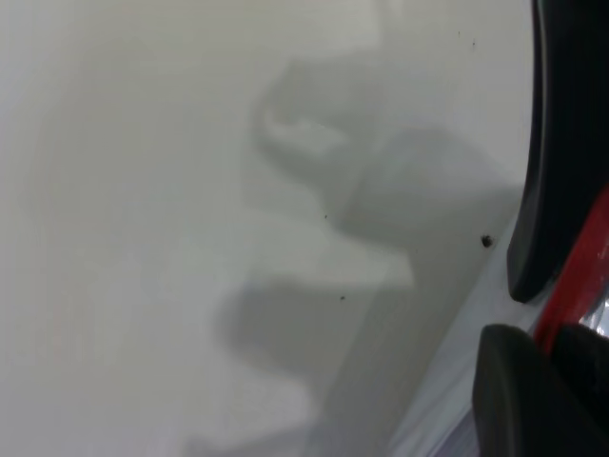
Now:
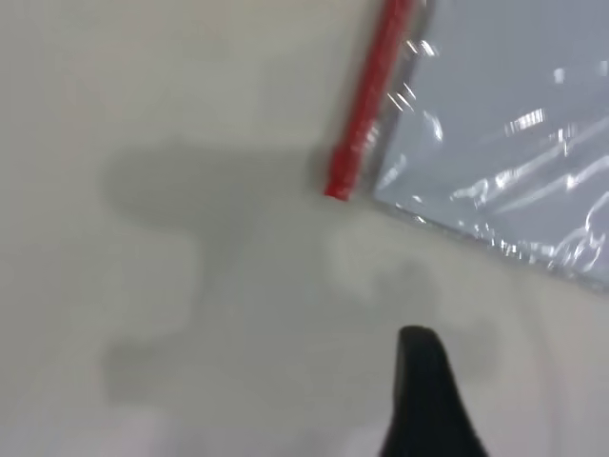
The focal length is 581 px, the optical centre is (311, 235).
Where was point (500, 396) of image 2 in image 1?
out of view
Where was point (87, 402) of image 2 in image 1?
out of view
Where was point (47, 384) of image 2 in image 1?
out of view
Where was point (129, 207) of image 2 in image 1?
out of view
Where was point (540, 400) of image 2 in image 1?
out of view
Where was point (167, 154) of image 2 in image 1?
out of view
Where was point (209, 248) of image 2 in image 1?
out of view
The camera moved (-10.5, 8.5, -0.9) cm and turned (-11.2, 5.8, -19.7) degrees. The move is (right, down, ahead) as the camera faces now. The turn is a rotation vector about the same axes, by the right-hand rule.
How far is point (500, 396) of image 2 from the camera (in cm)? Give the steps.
In image 1: out of view, so can't triangulate
Depth by eye: about 25.5 cm
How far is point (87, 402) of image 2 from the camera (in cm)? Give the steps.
In image 1: out of view, so can't triangulate
Depth by eye: about 23.1 cm
